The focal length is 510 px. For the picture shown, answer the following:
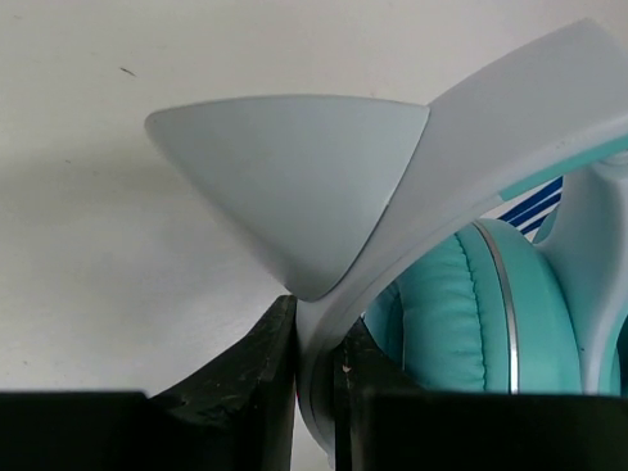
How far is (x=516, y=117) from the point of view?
78 millimetres

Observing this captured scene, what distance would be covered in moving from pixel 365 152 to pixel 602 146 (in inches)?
1.47

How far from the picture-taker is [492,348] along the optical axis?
9.4cm

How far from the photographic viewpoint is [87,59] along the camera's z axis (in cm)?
24.1

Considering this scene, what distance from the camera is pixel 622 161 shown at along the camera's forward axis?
79 millimetres

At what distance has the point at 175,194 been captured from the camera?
0.267m

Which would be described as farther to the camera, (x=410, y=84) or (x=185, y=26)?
(x=410, y=84)

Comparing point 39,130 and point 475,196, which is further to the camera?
point 39,130

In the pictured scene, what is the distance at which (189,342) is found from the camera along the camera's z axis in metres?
0.275

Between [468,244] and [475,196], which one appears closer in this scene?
[475,196]

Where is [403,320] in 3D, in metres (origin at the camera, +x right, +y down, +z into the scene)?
(0.019, 0.018, 0.105)

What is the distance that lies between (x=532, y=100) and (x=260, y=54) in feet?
0.773

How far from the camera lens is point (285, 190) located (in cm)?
9.1

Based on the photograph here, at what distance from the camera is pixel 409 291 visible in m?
0.105

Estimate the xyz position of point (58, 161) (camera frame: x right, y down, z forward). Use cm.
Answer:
(-11.7, -3.4, 23.7)

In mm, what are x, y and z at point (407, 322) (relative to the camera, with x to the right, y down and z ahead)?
(19, 18, 103)

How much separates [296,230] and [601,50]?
0.187 ft

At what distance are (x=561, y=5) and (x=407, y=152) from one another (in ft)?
1.486

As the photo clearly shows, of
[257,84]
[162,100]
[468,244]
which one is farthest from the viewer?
[257,84]

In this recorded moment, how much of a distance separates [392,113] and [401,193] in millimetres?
15

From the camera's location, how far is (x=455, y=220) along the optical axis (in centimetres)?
8.2

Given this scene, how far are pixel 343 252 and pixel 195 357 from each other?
0.209 meters

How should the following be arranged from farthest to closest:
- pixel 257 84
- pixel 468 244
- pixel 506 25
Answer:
1. pixel 506 25
2. pixel 257 84
3. pixel 468 244
